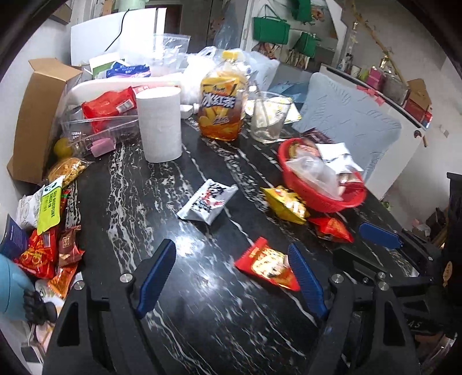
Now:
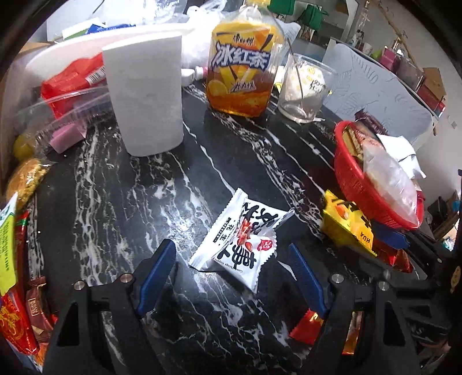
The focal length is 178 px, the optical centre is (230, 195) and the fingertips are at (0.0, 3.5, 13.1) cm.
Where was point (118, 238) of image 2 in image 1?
[138, 203]
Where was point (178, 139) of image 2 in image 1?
[178, 154]
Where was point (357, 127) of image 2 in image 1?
[304, 141]
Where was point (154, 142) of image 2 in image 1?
[163, 154]
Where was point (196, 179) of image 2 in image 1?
[187, 176]
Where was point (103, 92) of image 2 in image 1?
[129, 120]
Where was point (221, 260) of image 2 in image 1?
[193, 208]
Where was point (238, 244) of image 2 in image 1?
[202, 200]
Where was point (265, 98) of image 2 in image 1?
[236, 127]
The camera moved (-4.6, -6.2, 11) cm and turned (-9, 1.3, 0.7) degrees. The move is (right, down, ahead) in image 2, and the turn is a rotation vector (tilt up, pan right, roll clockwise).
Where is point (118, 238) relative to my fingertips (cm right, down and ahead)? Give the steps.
In image 1: (138, 203)
Lens distortion: too large to triangulate
Depth ≈ 13.0 cm
Right of the camera ≈ -9.8 cm
Down from the camera ≈ 3.8 cm
From the fingertips = (right, down, depth) − fingertips = (-9.8, 3.8, 13.0) − (0.0, 3.5, 13.1) = (-9.8, 0.3, -0.1) cm
Between the fingers? no
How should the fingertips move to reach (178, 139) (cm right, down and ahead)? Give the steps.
In image 1: (178, 154)
Lens distortion: small
Corrected for the turn = (178, 154) rotated by (9, -1.3, -0.7) degrees = (170, 123)
Shift in y = 123 − 139 = -16 px
Pixels from centre = 123 − 195 = -72 px
Depth = (focal length × move down − pixels from centre × move ahead) / shift = (178 × (-6.2) − (-72) × 11) / (-16) = (-1103.6 − (-792)) / (-16) = -311.6 / (-16) = 19.5 cm
Right of the camera ≈ -6.1 cm
Down from the camera ≈ -6.5 cm
From the fingertips = (right, down, depth) − fingertips = (-6.1, -6.5, 19.5) − (0.0, 3.5, 13.1) = (-6.1, -10.0, 6.4) cm
Between the fingers? no
